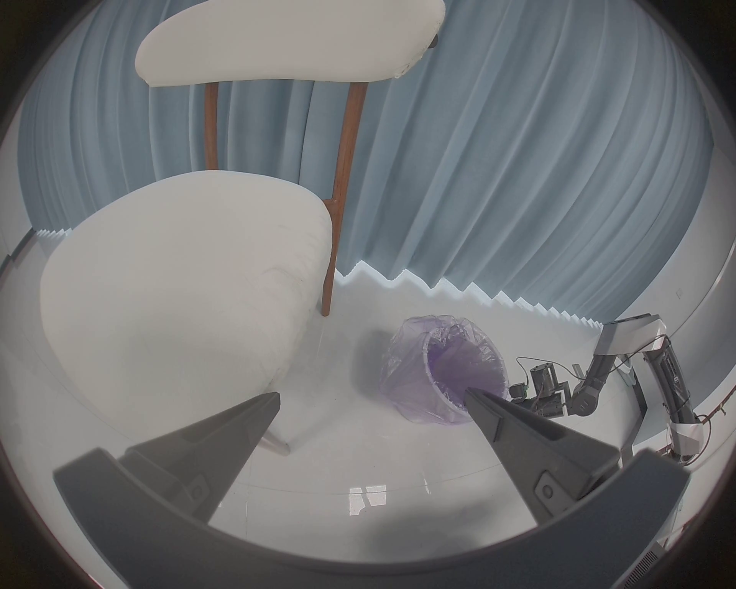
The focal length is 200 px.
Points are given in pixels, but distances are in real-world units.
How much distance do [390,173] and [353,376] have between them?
0.651m

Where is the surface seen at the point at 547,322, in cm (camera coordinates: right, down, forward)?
(115.8, 17.9, 100.1)

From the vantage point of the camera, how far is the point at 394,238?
723mm

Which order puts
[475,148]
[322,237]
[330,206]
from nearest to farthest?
[322,237] → [330,206] → [475,148]

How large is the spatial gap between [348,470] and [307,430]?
0.457 ft

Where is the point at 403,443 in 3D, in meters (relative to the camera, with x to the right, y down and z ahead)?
(0.095, 0.396, 0.446)

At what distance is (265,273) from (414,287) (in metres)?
0.773

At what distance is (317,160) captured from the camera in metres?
0.478

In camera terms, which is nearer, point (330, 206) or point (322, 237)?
point (322, 237)

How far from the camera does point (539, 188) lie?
19.52 inches

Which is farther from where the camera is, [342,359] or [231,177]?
[342,359]

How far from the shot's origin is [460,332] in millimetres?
434

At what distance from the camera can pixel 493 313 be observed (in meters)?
0.905

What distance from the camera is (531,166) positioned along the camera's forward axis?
475 mm

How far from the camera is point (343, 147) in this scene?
0.294 meters

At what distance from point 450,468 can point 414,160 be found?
90.0 centimetres

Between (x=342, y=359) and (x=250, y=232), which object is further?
(x=342, y=359)

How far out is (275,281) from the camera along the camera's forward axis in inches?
6.62

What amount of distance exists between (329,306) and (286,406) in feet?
1.060

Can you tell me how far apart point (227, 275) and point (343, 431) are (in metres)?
0.467

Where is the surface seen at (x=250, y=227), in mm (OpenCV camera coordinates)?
(-136, -78, 203)

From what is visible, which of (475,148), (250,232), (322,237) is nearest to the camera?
(250,232)

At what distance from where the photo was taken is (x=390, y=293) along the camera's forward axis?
81.6cm
